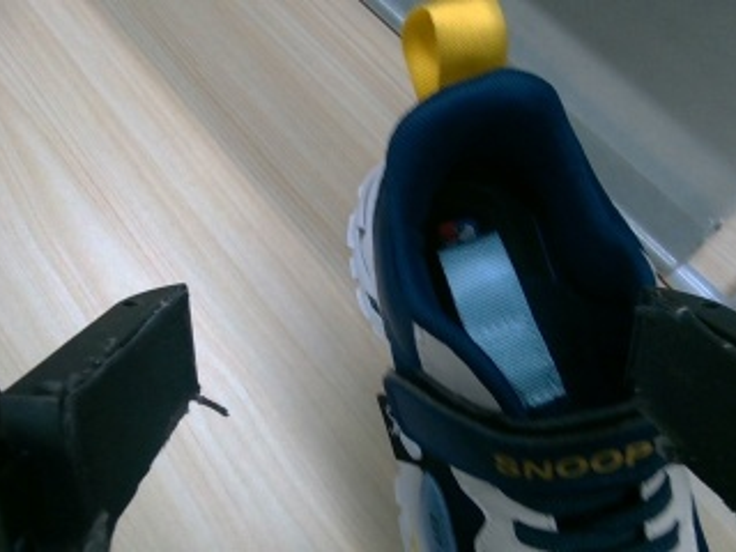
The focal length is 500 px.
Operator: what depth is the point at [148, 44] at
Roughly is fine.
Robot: 255 mm.
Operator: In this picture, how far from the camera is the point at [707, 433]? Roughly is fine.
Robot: I'd say 76 mm.
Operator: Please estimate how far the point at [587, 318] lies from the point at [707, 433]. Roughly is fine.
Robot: Close to 69 mm.
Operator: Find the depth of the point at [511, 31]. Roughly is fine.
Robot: Maybe 250 mm.
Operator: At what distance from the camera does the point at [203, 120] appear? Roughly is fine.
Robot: Looks like 241 mm.
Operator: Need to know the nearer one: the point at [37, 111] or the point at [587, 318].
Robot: The point at [587, 318] sits closer.
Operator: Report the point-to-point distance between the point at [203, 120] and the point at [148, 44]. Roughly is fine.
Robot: 57 mm
